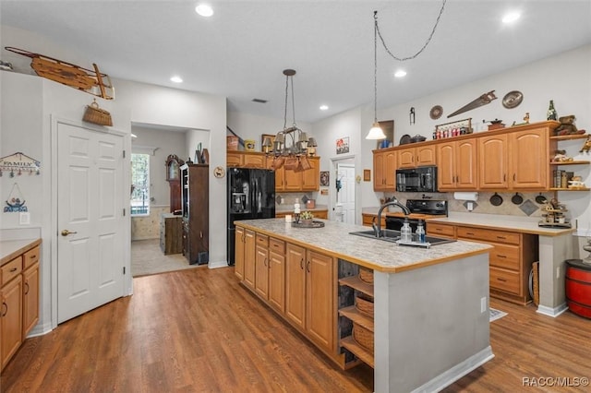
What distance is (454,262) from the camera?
2010 mm

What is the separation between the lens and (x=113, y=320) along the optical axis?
2.99 meters

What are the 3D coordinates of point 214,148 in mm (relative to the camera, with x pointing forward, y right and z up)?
(5023, -1439, 864)

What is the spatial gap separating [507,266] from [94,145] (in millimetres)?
5059

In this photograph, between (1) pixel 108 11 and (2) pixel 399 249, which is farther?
(1) pixel 108 11

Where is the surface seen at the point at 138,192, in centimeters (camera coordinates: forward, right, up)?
(768, -426, 11)

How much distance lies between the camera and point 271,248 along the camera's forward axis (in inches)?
122

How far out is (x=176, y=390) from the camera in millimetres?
1933

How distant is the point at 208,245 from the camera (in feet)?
17.3

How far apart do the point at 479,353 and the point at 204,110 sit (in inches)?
193

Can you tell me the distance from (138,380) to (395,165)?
4826 millimetres

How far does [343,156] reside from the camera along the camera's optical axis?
614cm

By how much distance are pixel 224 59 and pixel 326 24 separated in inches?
57.2

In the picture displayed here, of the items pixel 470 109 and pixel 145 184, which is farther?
pixel 145 184

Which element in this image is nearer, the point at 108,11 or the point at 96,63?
the point at 108,11

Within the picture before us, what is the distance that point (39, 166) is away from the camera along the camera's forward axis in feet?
8.93

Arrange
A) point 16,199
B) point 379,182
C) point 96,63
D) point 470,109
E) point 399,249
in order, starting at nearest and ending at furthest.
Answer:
point 399,249 < point 16,199 < point 96,63 < point 470,109 < point 379,182

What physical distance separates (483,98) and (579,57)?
1.06m

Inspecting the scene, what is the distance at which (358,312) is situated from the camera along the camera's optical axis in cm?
211

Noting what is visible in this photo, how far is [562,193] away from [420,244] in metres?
2.73

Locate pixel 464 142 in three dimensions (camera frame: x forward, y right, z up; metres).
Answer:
(4.22, 2.54, 0.81)

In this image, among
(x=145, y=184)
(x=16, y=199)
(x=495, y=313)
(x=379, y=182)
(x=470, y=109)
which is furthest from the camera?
(x=145, y=184)

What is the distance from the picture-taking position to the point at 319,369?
216 centimetres
